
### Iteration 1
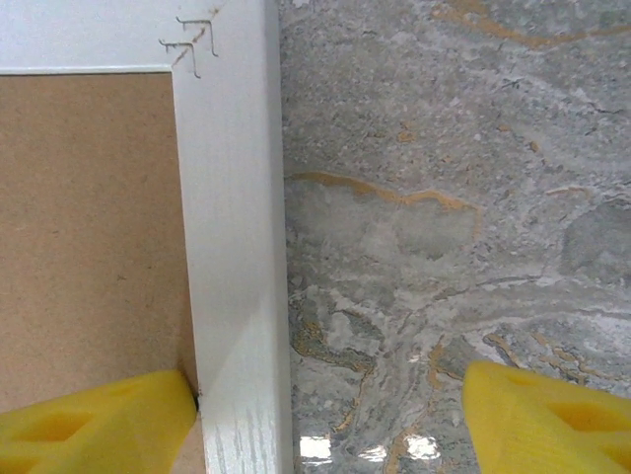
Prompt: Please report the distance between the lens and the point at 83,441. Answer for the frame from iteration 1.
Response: 6.0cm.


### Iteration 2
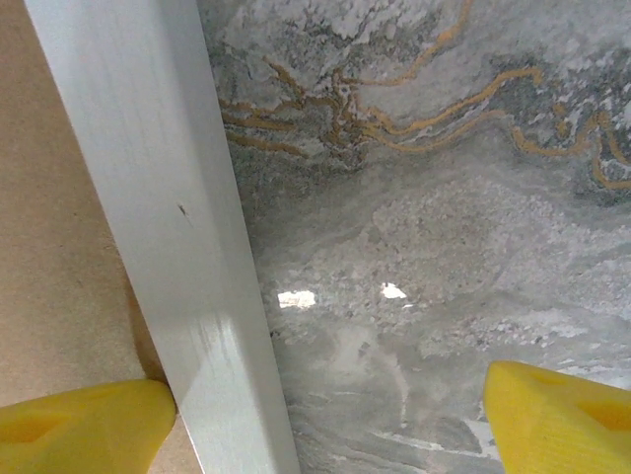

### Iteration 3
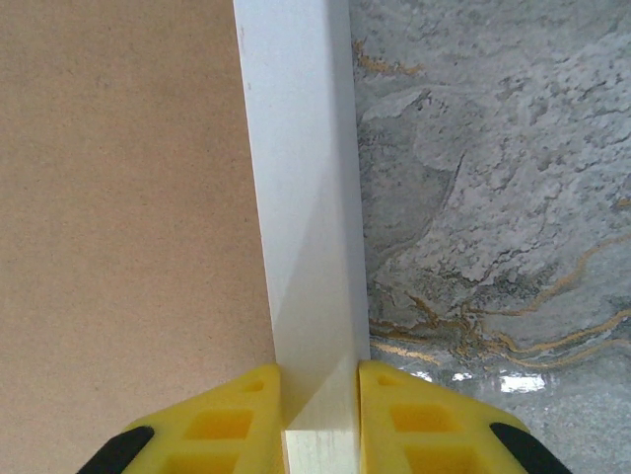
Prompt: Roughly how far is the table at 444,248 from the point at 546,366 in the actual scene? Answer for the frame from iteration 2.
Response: 5.4cm.

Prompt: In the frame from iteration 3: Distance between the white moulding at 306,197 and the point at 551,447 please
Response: 9.5cm.

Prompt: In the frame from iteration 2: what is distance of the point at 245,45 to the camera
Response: 7.9cm.

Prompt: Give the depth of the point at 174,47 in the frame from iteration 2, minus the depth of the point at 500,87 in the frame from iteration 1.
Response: -2.7cm.

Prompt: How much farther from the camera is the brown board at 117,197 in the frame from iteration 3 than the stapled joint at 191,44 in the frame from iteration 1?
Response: 3.1cm.

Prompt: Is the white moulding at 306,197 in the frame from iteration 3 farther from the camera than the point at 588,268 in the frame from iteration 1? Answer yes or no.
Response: No.

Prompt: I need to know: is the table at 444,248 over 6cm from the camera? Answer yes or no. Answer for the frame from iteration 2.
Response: Yes.

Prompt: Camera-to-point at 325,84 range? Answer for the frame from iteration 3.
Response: 7.7cm.

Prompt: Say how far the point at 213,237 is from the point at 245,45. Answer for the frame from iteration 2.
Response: 4.0cm.

